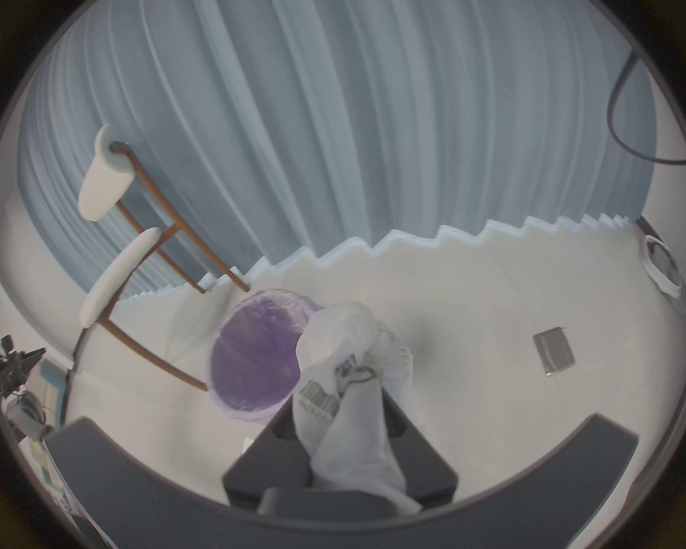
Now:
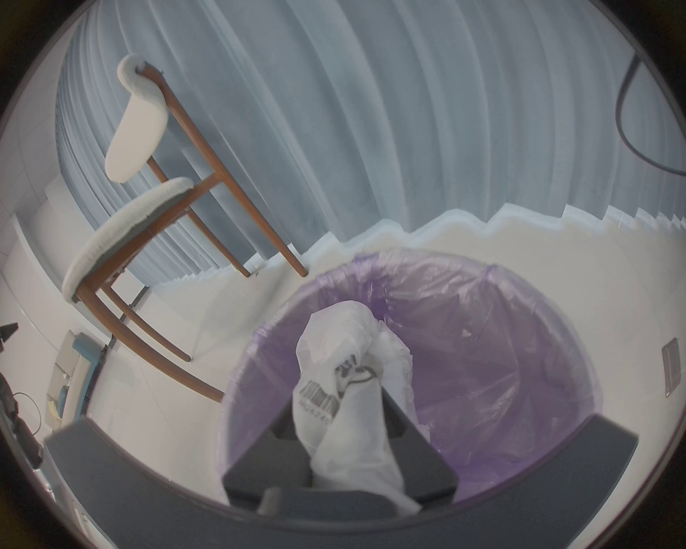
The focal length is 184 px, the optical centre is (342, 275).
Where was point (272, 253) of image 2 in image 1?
[220, 274]
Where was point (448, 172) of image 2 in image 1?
[343, 213]
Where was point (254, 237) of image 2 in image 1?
[205, 262]
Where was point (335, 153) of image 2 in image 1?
[261, 204]
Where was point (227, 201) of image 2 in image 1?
[183, 235]
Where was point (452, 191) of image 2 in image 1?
[348, 225]
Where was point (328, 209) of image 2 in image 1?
[259, 243]
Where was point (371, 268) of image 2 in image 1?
[261, 298]
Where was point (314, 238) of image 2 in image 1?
[252, 262]
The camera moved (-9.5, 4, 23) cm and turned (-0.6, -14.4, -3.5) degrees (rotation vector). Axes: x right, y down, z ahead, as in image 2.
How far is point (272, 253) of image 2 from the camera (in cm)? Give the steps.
Same point in image 1: (220, 274)
Lens distortion: too large to triangulate
Depth by eye ≈ 71.8 cm
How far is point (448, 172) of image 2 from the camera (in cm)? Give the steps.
Same point in image 1: (343, 213)
Lens distortion: too large to triangulate
Depth by eye ≈ 40.0 cm
